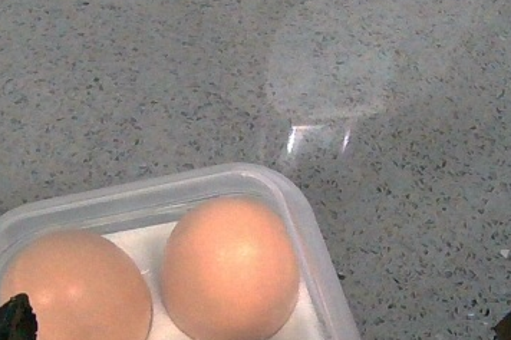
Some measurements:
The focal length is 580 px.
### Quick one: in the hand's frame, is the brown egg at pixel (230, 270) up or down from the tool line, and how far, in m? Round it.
It's 0.02 metres down.

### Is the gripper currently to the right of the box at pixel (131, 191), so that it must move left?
Yes.

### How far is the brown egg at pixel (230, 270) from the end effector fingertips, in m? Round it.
Looks like 0.05 metres.

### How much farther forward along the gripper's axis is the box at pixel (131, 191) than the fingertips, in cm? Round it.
6 centimetres.

